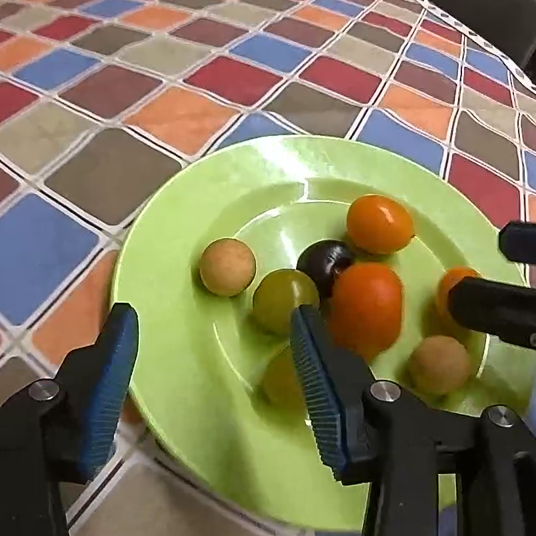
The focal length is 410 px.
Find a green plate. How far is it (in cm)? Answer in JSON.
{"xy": [283, 194], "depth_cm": 23.3}
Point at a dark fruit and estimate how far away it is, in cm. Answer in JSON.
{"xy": [324, 261], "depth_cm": 18.2}
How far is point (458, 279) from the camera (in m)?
0.169
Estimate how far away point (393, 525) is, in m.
0.044
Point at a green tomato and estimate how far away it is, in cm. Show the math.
Location: (283, 291)
Edges: (259, 324), (307, 276)
Apparent span = √((307 − 259)² + (324 − 276)²) = 68 px
Actual span ≈ 2.9 cm
Distance from the camera = focal length × actual span / apparent span = 410 × 2.9 / 68 = 17.5 cm
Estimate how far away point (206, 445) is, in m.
0.133
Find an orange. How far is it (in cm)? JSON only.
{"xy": [379, 224], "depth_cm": 19.7}
